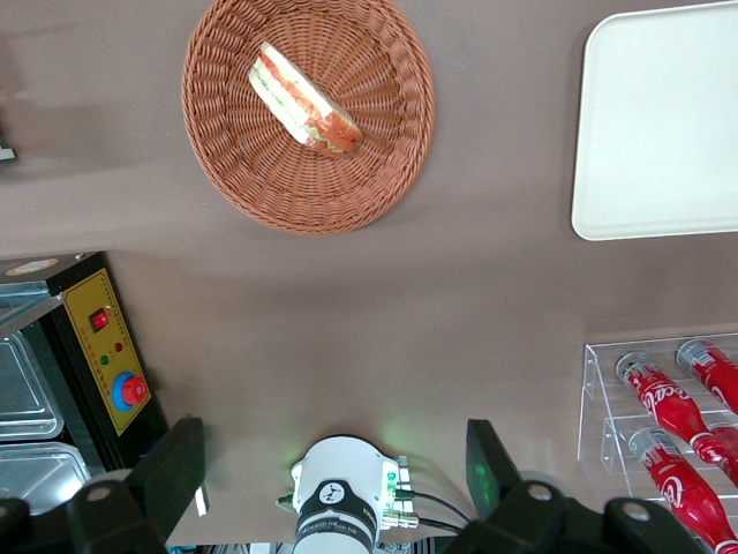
the sandwich distance along gripper axis	330 millimeters
the sandwich alignment move from the gripper axis	56 millimeters left; 185 millimeters up
